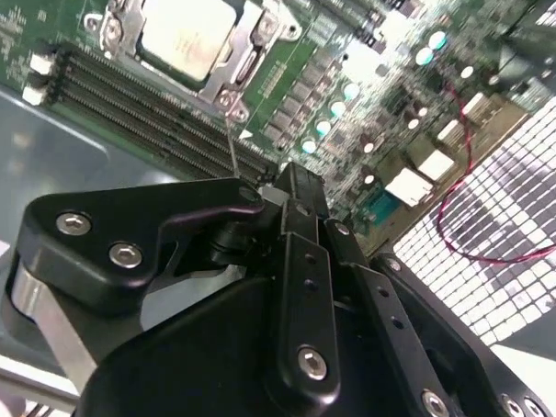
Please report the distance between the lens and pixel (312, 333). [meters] 0.071 m.
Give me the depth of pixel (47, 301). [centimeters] 7.0 cm.
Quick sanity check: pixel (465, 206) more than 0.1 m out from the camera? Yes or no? Yes.
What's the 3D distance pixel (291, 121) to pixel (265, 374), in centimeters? 17.8 cm.
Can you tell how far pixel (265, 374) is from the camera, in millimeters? 66 mm.
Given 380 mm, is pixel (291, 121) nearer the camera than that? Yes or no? Yes.
